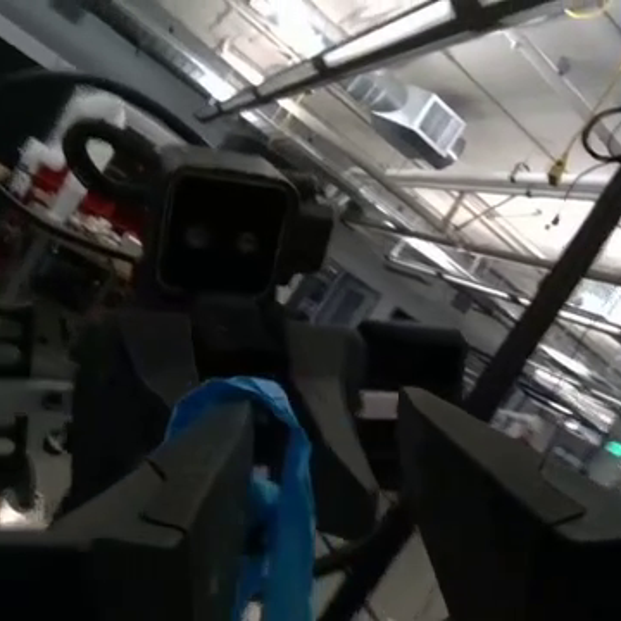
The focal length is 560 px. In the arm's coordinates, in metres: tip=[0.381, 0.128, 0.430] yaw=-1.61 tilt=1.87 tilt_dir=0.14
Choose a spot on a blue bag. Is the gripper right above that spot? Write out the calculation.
Blue bag: at (276, 571)
Spot straight below the gripper: (294, 472)
Gap right in the picture: about 0.005 m (measured in the arm's xy plane; from this camera angle, the point appears left of the landing spot)
Gap up in the picture: about -0.009 m
Picture right, in the arm's axes = (cos(yaw), sin(yaw)) = (cos(-1.61), sin(-1.61)) = (-0.039, -0.999)
Picture up, in the arm's axes = (-sin(yaw), cos(yaw)) = (0.999, -0.039)
Move = gap right * picture right + gap up * picture up = 0.005 * (-0.039, -0.999) + (-0.009) * (0.999, -0.039) = (-0.009, -0.005) m
Goal = tip + move = (0.381, 0.128) + (-0.009, -0.005) = (0.372, 0.123) m
Distance to move = sqrt((-0.009)^2 + (-0.005)^2) = 0.010 m
Lined up (within 0.02 m)? 0.010 < 0.02, so yes
